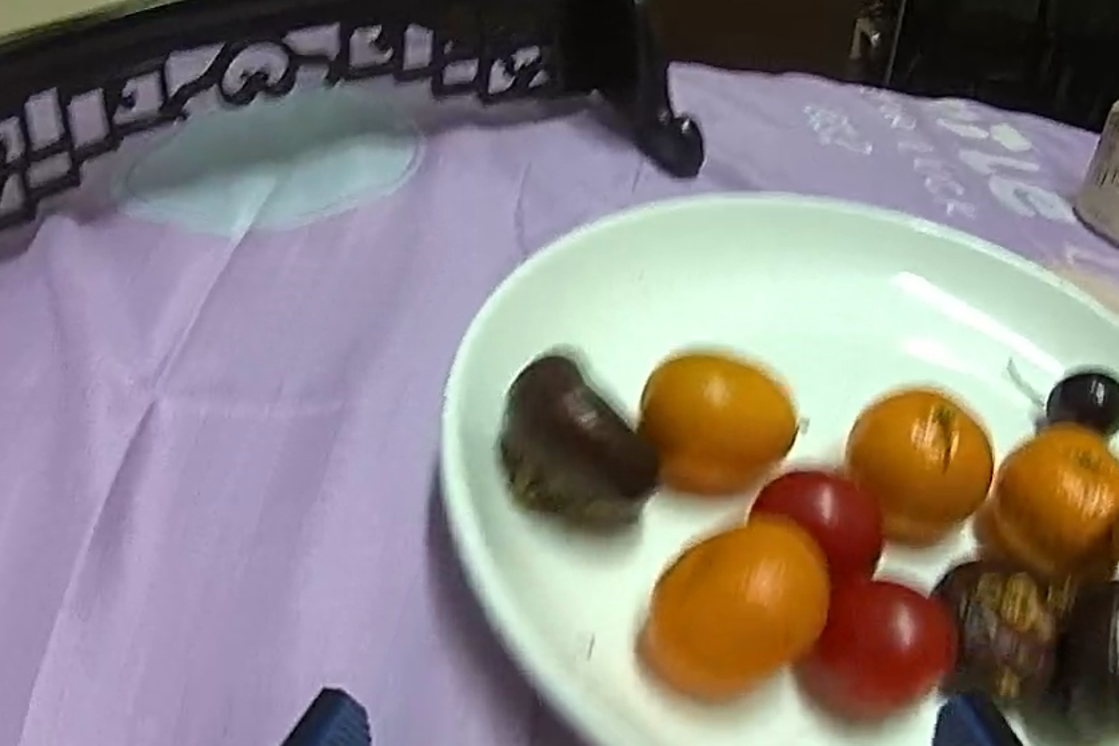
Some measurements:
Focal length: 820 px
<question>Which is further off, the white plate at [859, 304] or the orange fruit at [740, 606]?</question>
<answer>the white plate</answer>
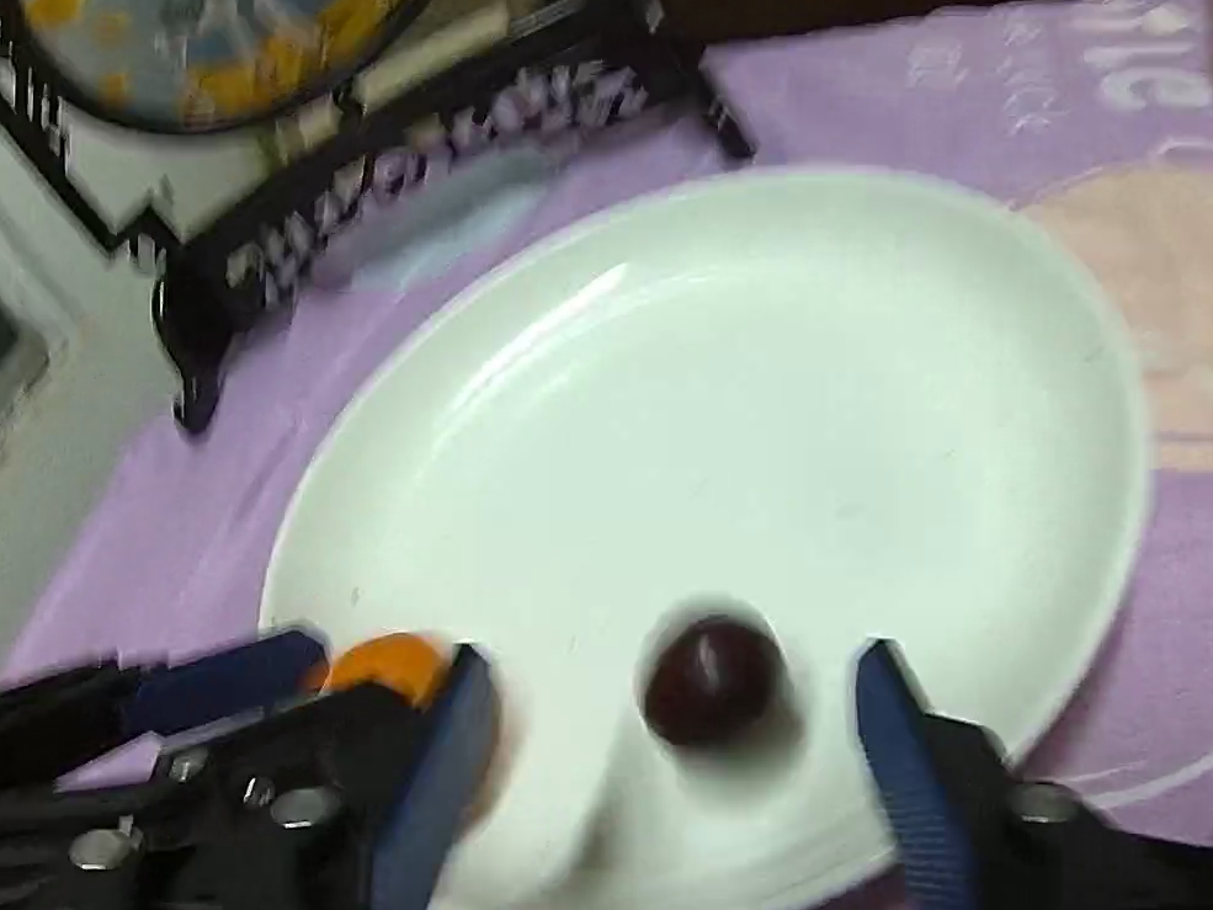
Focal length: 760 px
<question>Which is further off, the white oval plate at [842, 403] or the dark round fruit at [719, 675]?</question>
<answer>the white oval plate</answer>
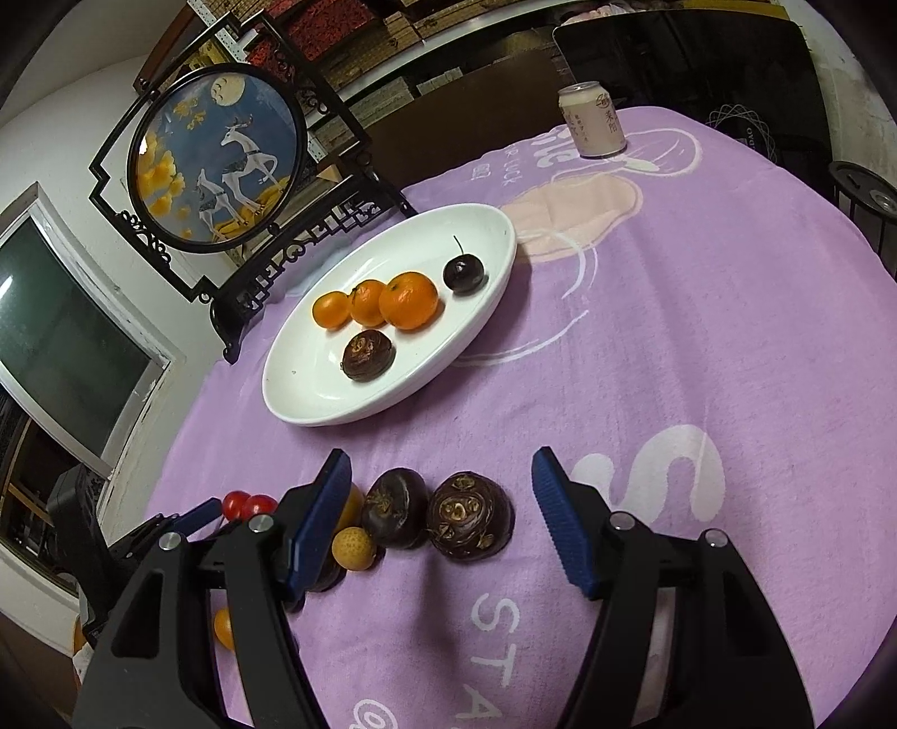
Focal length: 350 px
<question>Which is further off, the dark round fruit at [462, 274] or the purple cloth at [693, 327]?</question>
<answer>the dark round fruit</answer>
